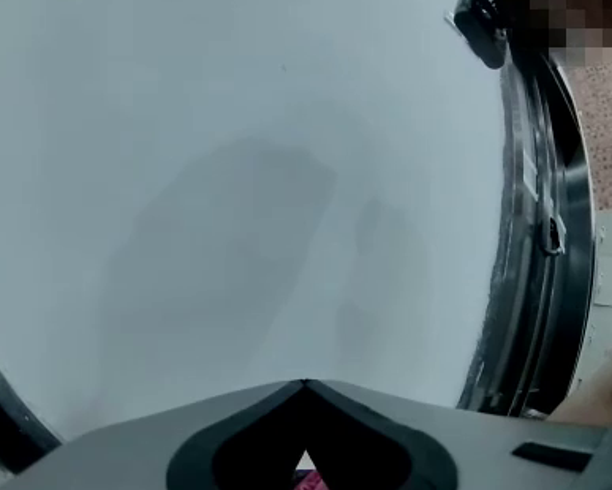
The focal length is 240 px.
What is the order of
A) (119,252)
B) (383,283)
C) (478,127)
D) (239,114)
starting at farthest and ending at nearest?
(478,127) → (383,283) → (239,114) → (119,252)

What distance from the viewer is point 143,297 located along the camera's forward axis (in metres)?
0.231

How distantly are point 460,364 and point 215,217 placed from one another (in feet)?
1.852

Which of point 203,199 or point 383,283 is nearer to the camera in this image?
point 203,199

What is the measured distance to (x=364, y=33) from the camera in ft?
1.256

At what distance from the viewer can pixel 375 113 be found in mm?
368

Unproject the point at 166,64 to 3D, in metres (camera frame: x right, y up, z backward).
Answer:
(-0.185, 0.240, -0.249)

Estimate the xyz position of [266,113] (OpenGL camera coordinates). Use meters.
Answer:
(-0.054, 0.178, -0.297)

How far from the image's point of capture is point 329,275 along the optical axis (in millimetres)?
318

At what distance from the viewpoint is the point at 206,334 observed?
25.4cm

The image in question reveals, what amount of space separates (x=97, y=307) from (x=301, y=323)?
24.2cm

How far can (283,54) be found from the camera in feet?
1.019

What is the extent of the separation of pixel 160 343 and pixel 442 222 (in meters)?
0.483

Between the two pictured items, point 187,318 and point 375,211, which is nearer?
point 187,318

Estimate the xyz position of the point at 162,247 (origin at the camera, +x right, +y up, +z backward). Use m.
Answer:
(-0.160, -0.002, -0.244)

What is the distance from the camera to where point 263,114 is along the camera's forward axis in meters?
0.295

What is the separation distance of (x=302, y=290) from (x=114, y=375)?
24.8cm

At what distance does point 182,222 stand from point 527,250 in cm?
157.6

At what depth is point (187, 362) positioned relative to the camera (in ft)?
0.793

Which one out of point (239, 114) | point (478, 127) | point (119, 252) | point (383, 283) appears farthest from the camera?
point (478, 127)

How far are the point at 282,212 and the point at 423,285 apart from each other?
0.274 meters

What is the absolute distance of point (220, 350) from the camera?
0.849ft

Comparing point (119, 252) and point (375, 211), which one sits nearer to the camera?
point (119, 252)
